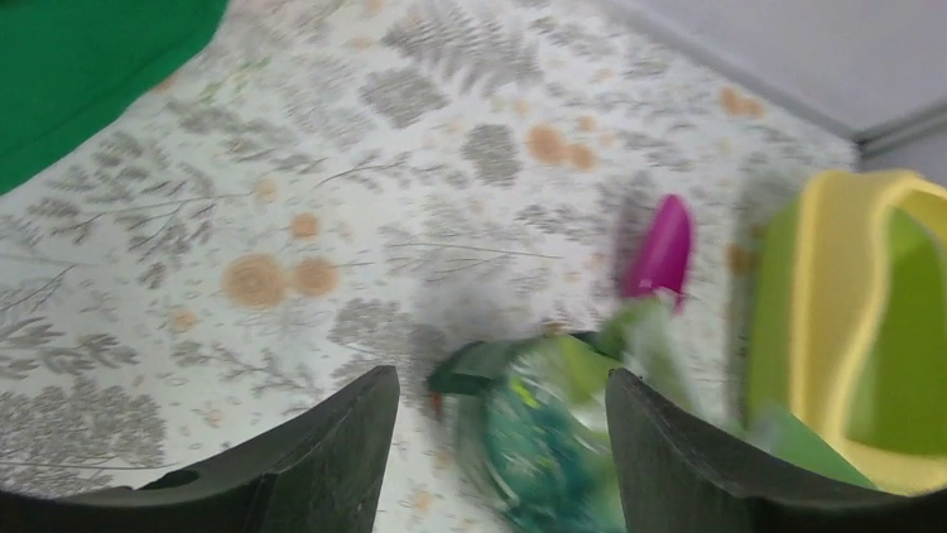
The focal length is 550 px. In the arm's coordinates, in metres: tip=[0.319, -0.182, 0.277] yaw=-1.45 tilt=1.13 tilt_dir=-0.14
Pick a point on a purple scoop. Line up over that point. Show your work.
Purple scoop: pixel (658, 270)
Where the gripper would land: (326, 398)
Offset right in the image ≈ 0.279 m
Offset up in the image ≈ 0.118 m
Image right, in the arm's axes = (cos(yaw), sin(yaw)) = (cos(-1.45), sin(-1.45)) = (0.121, -0.993)
Image up, in the arm's axes = (-sin(yaw), cos(yaw)) = (0.993, 0.121)
Move = offset right × image right + offset up × image up = 0.279 × (0.121, -0.993) + 0.118 × (0.993, 0.121) = (0.151, -0.263) m
New position = tip + move = (0.319, -0.182) + (0.151, -0.263) = (0.470, -0.445) m
Distance to move = √(0.151² + (-0.263)²) = 0.303 m
Lined up to begin with (within 0.02 m)? 0.303 ≥ 0.02, so no
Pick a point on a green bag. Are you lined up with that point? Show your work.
Green bag: pixel (71, 56)
Where the gripper would land: (326, 398)
Offset right in the image ≈ -0.173 m
Offset up in the image ≈ 0.213 m
Image right, in the arm's axes = (cos(yaw), sin(yaw)) = (cos(-1.45), sin(-1.45)) = (0.121, -0.993)
Image up, in the arm's axes = (-sin(yaw), cos(yaw)) = (0.993, 0.121)
Move = offset right × image right + offset up × image up = -0.173 × (0.121, -0.993) + 0.213 × (0.993, 0.121) = (0.191, 0.198) m
New position = tip + move = (0.319, -0.182) + (0.191, 0.198) = (0.510, 0.016) m
Distance to move = √(0.191² + 0.198²) = 0.275 m
Lined up (within 0.02 m)? 0.275 ≥ 0.02, so no
